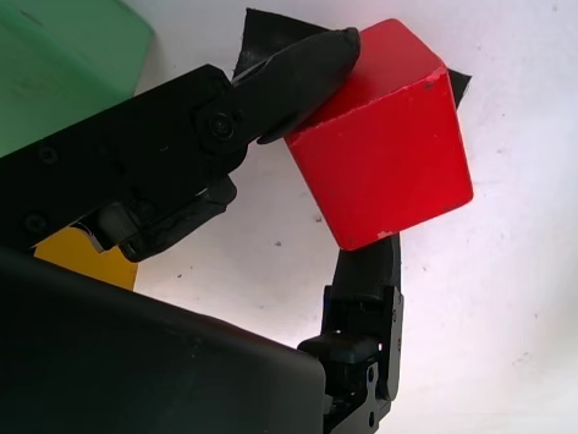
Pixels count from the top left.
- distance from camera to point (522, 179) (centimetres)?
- About 21.7 centimetres.
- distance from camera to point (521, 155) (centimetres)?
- About 20.8 centimetres.
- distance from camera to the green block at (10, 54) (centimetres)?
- About 11.5 centimetres.
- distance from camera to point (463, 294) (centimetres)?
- About 28.1 centimetres.
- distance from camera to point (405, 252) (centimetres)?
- About 25.1 centimetres.
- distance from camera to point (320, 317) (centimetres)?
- About 29.2 centimetres.
